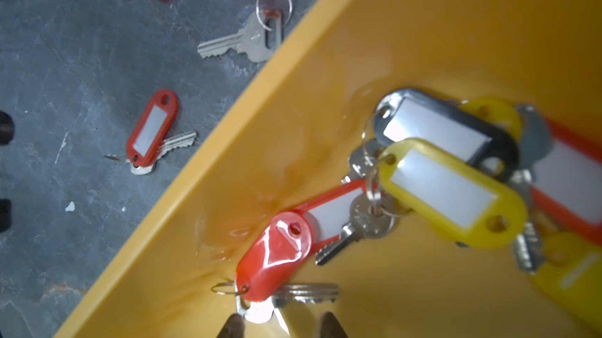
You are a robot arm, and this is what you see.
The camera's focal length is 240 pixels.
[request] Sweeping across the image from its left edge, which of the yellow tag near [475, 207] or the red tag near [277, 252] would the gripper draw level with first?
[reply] the red tag
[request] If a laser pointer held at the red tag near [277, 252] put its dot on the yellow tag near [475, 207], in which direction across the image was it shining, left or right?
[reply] right
